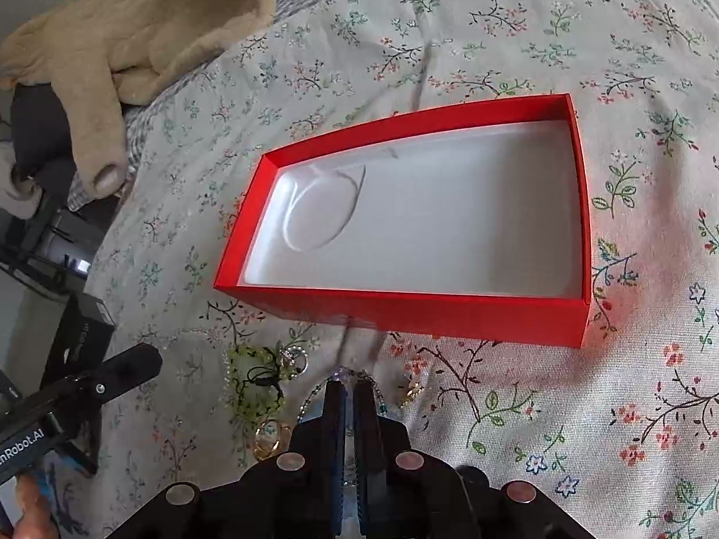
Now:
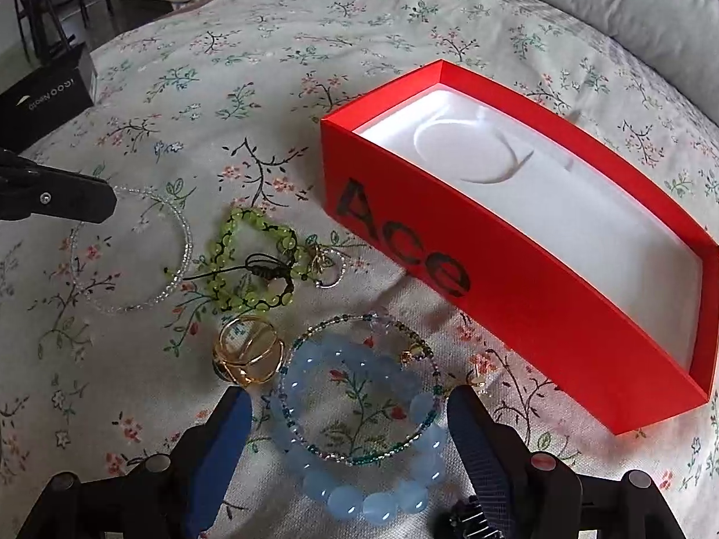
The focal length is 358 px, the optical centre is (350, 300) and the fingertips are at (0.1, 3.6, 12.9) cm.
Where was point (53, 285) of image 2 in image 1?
[163, 464]
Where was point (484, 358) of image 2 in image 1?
[416, 360]
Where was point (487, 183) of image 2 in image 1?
[343, 227]
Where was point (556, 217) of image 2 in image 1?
[399, 216]
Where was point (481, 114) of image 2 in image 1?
[316, 168]
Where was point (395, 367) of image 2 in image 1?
[361, 402]
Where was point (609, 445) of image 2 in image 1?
[572, 364]
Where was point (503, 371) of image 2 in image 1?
[434, 362]
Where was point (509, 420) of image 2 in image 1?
[450, 401]
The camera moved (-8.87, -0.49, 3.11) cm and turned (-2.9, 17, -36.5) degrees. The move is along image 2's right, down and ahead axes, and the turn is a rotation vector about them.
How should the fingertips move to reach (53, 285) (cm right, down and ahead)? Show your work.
In image 1: (163, 464)
Lens distortion: noticeable, but triangulation still works here
With the camera's turn undone = (163, 464) rotated by (2.9, -17, 36.5) degrees = (-73, 268)
Parallax in x = -73 − 53 = -126 px
Pixels from centre = -73 − 350 = -423 px
Depth = (focal length × move right − pixels from centre × move ahead) ÷ parallax = (358 × (-8.87) − (-423) × 3.11) ÷ (-126) = (-3175.46 − (-1315.53)) ÷ (-126) = -1859.93 ÷ (-126) = 14.8 cm
Right of the camera ≈ -16.5 cm
Down from the camera ≈ -0.8 cm
From the fingertips = (right, down, depth) − fingertips = (-16.5, -0.8, 14.8) − (0.1, 3.6, 12.9) = (-16.6, -4.4, 1.9) cm
Between the fingers? no
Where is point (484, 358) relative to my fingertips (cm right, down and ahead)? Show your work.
In image 1: (416, 360)
Lens distortion: small
With the camera's turn undone = (416, 360) rotated by (2.9, -17, 36.5) degrees = (273, 337)
Parallax in x = 273 − 484 = -211 px
Pixels from centre = 273 − 350 = -77 px
Depth = (focal length × move right − pixels from centre × move ahead) ÷ parallax = (358 × (-8.87) − (-77) × 3.11) ÷ (-211) = (-3175.46 − (-239.47)) ÷ (-211) = -2935.99 ÷ (-211) = 13.9 cm
Right of the camera ≈ 5.6 cm
Down from the camera ≈ 2.4 cm
From the fingertips = (right, down, depth) − fingertips = (5.6, 2.4, 13.9) − (0.1, 3.6, 12.9) = (5.5, -1.2, 1.0) cm
Between the fingers? no
